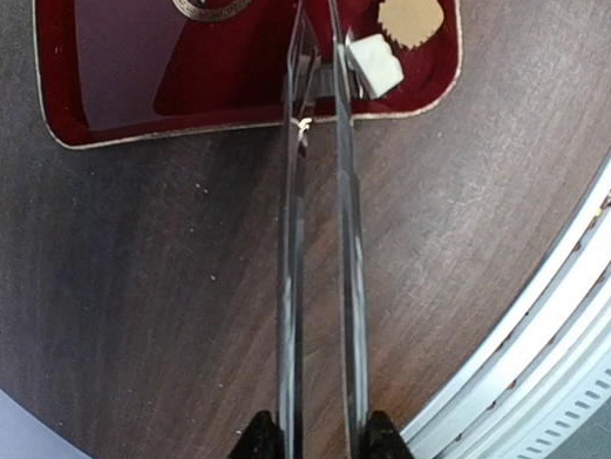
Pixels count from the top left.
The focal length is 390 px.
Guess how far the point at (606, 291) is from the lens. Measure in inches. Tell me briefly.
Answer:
From the viewpoint of this photo, the point at (606, 291) is 8 in away.
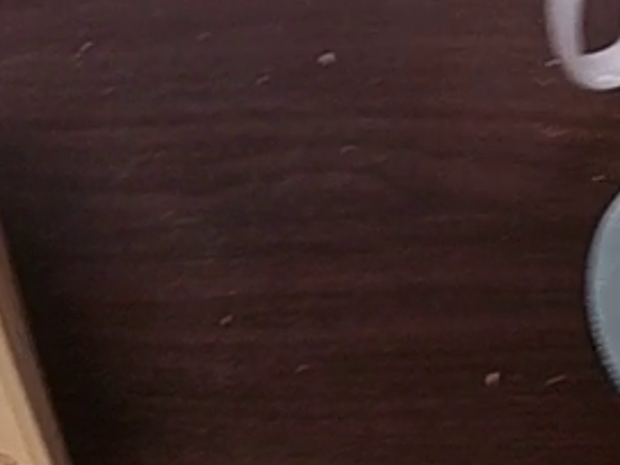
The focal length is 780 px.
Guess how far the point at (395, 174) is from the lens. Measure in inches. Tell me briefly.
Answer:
From the viewpoint of this photo, the point at (395, 174) is 13 in away.
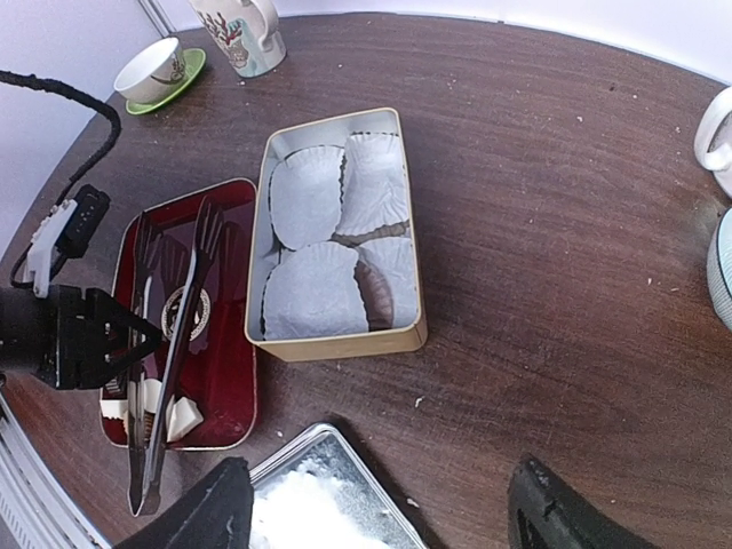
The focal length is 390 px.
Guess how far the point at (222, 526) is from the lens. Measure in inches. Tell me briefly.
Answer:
From the viewpoint of this photo, the point at (222, 526) is 3 in away.
